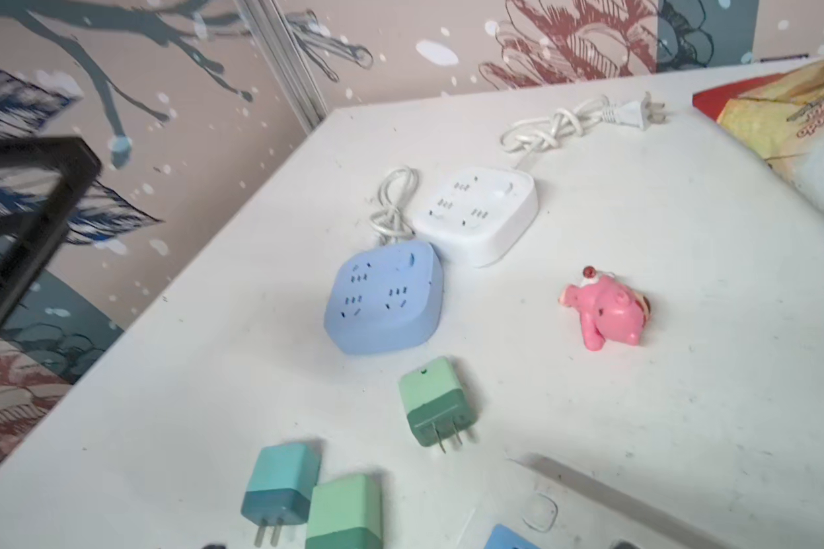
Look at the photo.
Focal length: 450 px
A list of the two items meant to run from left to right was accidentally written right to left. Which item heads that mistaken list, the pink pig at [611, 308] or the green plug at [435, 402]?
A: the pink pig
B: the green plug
A: the pink pig
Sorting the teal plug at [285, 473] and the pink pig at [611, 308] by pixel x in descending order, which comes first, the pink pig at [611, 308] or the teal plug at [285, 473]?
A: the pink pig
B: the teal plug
A: the pink pig
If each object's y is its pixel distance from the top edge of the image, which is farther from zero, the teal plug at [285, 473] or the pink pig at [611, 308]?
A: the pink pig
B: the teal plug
B: the teal plug
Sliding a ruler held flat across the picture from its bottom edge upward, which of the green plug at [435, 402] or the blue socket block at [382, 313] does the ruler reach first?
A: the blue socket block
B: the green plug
B: the green plug
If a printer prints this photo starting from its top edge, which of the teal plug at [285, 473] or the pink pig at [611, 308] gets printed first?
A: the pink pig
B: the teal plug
A: the pink pig
